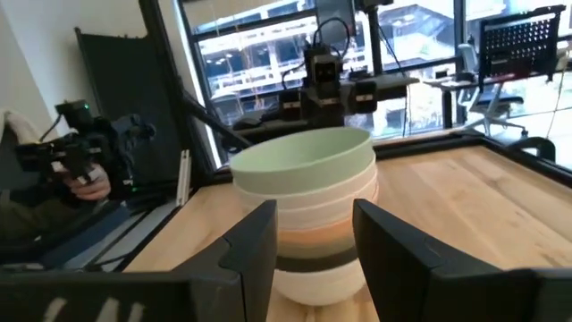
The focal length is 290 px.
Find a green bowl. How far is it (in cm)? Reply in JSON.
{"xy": [292, 171], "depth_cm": 23.7}
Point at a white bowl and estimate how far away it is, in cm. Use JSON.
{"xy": [324, 287], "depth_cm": 28.4}
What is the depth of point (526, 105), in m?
3.216
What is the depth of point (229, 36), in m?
3.607
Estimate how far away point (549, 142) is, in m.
0.572
